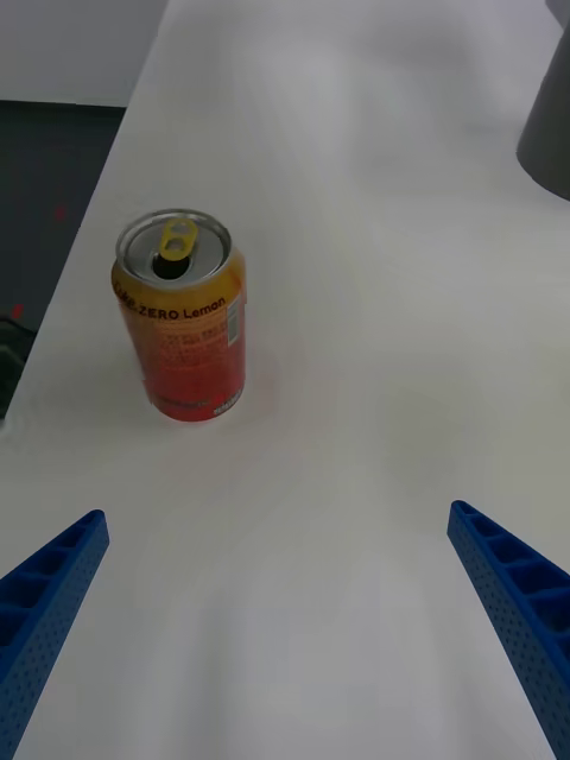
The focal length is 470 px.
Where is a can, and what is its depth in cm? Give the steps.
Position in the image: (182, 318)
Edges: (124, 315), (244, 315)
Span in pixels = 244 - 124 = 120 px
True span ≈ 6.0 cm
Depth = focal length × true span / span in pixels = 470 × 6.0 / 120 = 23.5 cm
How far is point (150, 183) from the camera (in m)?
0.437
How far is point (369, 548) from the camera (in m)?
0.269
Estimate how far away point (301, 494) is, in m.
0.282
